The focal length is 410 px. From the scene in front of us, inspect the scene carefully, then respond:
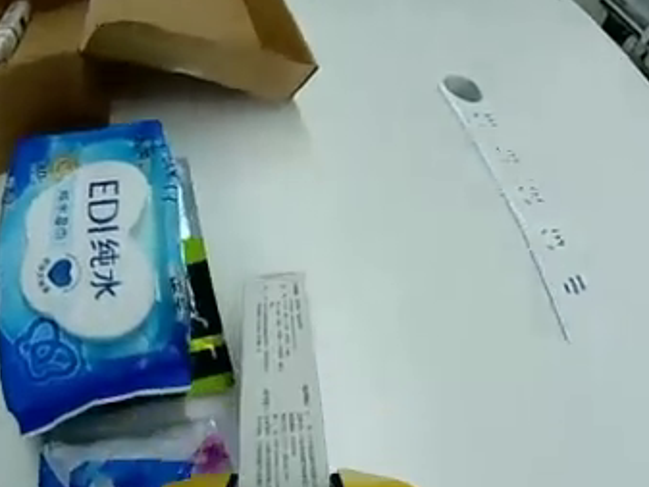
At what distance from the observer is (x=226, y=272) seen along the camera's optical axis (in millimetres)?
235

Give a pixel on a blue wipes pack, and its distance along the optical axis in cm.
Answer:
(95,293), 17.2 cm

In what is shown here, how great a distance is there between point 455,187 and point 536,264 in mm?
85

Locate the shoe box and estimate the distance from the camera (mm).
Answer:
(118, 25), 180 mm

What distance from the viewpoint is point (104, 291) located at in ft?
0.57

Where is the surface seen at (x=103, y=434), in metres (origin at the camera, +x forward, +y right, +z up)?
(0.174, -0.117, -0.099)

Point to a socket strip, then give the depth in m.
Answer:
(515, 199), 0.308 m

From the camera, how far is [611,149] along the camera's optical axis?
0.39m

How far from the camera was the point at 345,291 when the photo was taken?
24.2cm

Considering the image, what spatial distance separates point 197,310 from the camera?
216 millimetres

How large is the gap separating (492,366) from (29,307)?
0.27m

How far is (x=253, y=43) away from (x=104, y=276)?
9.72 inches

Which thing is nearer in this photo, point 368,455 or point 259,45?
point 368,455

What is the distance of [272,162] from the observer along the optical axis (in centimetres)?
27.9

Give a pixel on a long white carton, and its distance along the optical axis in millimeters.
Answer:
(282, 401), 128 millimeters

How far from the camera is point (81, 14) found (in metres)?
0.35

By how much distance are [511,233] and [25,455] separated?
0.36 meters

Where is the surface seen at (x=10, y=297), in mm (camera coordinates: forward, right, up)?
(161, -159, -23)

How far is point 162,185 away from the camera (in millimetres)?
212

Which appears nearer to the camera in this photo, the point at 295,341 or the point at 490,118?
the point at 295,341

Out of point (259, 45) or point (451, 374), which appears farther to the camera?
point (259, 45)
